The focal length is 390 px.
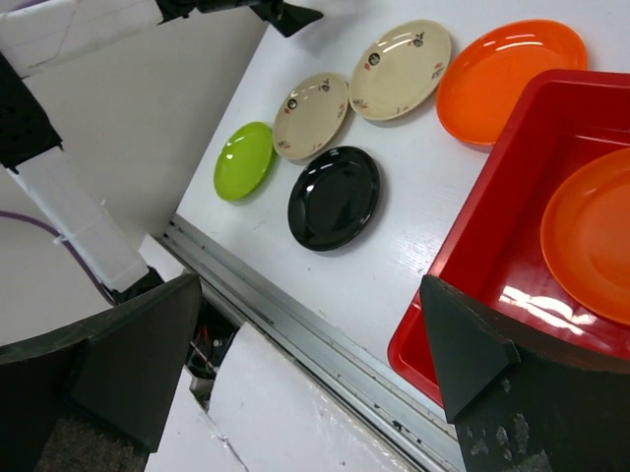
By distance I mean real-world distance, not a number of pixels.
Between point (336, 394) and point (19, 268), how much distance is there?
2.061 feet

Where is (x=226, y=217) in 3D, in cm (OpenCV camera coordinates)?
(-17.0, -2.7, 68.0)

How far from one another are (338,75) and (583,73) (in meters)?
0.36

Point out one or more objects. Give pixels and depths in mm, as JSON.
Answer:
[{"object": "orange plate", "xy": [596, 236], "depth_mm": 324}]

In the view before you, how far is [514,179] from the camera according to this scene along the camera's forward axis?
349mm

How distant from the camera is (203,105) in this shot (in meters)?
0.81

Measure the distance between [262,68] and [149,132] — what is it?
258mm

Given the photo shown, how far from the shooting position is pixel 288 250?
559 millimetres

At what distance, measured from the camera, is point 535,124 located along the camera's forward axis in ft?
1.11

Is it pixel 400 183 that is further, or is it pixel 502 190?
pixel 400 183

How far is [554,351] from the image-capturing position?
0.07 m

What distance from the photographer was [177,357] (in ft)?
0.42

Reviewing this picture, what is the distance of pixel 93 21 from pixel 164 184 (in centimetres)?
41.9

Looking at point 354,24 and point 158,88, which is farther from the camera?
point 158,88

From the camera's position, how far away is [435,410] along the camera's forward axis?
37.4 cm

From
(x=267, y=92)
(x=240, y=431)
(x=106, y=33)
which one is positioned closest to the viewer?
(x=106, y=33)

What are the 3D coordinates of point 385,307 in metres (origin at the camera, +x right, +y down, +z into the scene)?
(0.070, 0.084, 0.438)

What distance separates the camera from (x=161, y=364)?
0.383 feet
